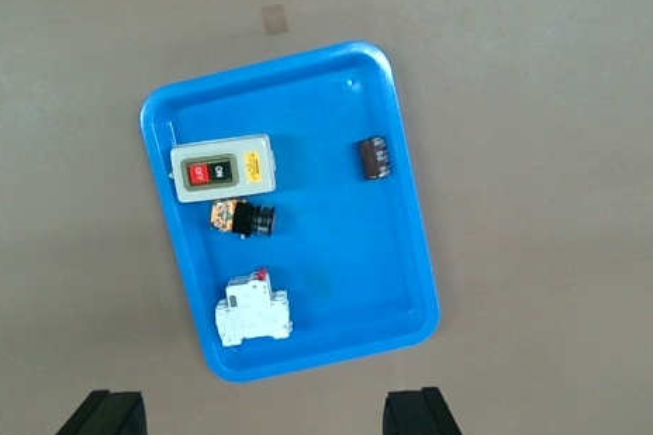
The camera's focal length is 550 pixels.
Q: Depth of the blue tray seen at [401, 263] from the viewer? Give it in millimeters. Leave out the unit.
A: 614
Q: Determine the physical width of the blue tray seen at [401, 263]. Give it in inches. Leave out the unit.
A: 10.4
